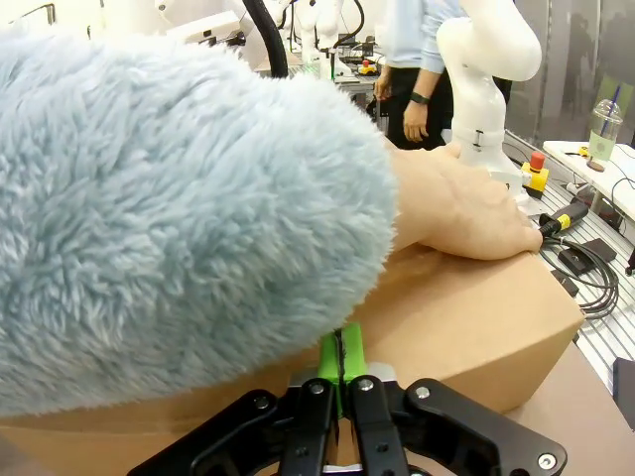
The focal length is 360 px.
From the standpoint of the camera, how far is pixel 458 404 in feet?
0.292

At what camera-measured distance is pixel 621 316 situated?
17.74 inches

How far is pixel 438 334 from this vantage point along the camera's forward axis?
6.76 inches

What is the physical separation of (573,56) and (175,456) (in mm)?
3588

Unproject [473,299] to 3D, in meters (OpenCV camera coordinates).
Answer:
(0.089, 0.032, 0.188)

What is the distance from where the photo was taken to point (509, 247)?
206 millimetres

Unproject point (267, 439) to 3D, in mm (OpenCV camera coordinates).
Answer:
(-14, 57, 93)

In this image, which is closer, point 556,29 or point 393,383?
point 393,383

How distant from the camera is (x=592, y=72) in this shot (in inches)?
84.78

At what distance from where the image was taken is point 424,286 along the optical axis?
201 mm

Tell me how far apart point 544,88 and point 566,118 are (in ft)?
1.205

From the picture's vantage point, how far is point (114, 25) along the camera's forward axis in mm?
2720

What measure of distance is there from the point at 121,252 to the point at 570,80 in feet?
11.887

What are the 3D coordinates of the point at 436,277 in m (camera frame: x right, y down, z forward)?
(0.072, 0.021, 0.206)

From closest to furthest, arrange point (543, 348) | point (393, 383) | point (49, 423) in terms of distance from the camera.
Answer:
point (393, 383)
point (49, 423)
point (543, 348)

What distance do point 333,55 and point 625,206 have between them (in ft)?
5.723

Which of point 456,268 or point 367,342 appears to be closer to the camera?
point 367,342

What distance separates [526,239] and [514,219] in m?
0.017

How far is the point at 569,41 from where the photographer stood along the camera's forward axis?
2215 millimetres

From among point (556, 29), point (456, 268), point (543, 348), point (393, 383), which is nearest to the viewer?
point (393, 383)

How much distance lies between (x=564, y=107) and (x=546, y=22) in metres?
0.826

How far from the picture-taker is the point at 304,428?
8.4 centimetres

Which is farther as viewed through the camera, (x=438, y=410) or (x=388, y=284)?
(x=388, y=284)
